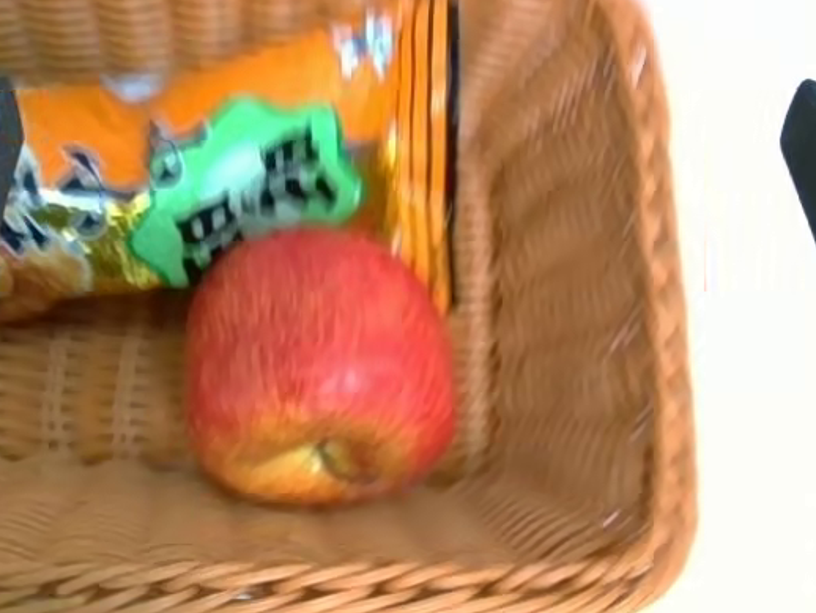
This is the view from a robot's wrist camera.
is the apple near (320,364) thinner than 190 millimetres across
(yes/no) Answer: Yes
